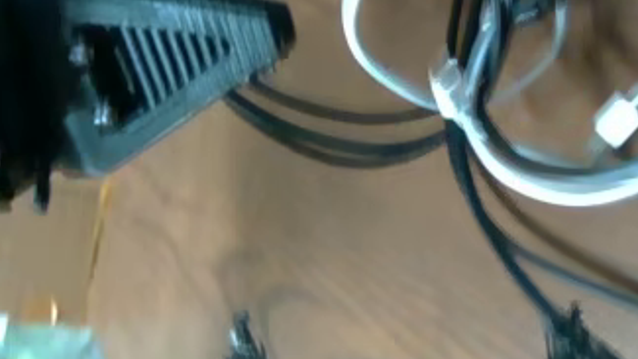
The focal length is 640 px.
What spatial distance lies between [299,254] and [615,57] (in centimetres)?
25.5

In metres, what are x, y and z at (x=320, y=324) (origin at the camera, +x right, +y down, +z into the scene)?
(0.002, 0.088, 0.392)

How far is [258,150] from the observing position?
512mm

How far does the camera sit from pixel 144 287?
743 millimetres

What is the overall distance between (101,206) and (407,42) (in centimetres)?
75.9

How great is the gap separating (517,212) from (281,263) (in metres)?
0.22

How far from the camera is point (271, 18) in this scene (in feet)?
0.64

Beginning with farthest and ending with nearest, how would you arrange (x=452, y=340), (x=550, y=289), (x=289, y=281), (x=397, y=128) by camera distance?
(x=289, y=281) > (x=397, y=128) > (x=452, y=340) > (x=550, y=289)

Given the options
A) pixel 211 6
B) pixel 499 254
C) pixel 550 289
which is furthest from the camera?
pixel 499 254

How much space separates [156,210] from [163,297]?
4.45 inches

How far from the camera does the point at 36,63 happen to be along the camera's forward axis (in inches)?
8.07

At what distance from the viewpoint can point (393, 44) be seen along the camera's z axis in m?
0.36

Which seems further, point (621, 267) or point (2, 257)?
point (2, 257)

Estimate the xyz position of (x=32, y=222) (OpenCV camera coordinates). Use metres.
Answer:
(-0.410, 0.062, 0.970)

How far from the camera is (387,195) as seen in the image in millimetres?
347

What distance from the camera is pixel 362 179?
371mm

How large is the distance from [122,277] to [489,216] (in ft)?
2.15

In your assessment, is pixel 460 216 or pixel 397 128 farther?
pixel 397 128

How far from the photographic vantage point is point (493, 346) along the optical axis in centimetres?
26.4

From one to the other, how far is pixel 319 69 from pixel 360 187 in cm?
10.5

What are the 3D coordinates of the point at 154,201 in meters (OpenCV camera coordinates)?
(-0.186, 0.024, 0.757)

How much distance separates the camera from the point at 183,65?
20.1 cm
